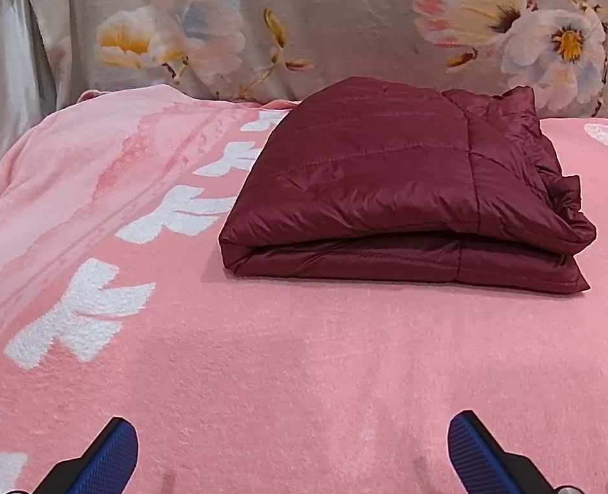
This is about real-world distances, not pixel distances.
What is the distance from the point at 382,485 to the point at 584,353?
138 millimetres

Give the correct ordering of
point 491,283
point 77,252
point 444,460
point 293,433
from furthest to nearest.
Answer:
point 77,252 → point 491,283 → point 293,433 → point 444,460

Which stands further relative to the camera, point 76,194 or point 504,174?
point 76,194

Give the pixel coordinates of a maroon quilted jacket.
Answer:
[403, 186]

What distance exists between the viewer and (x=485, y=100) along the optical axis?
1.079ft

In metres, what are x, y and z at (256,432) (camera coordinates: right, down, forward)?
(-0.021, 0.081, 0.159)

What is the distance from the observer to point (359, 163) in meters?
0.25

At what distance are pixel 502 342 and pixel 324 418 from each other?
106 mm

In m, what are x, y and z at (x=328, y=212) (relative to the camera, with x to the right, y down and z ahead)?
(0.014, -0.020, 0.235)

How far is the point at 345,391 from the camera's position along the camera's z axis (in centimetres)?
17.6

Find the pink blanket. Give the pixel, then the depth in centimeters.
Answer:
(290, 368), 19.2 centimeters

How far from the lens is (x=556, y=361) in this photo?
0.570 feet

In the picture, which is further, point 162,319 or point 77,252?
point 77,252

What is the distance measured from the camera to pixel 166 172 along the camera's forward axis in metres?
0.49

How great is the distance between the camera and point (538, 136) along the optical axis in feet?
0.92

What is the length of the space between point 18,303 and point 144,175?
0.26m

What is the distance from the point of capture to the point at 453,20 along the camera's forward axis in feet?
1.62

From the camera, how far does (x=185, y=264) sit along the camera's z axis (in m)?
0.29

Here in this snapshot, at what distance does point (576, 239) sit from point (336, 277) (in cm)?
15.7
